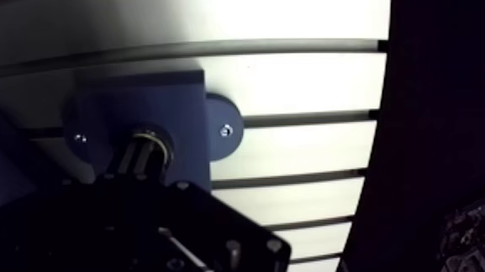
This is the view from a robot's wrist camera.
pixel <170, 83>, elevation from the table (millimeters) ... 21
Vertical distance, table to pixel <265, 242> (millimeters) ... 118
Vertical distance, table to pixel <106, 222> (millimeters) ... 110
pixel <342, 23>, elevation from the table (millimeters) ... 0
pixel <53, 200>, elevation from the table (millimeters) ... 96
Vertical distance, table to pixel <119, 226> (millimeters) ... 113
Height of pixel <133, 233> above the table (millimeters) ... 116
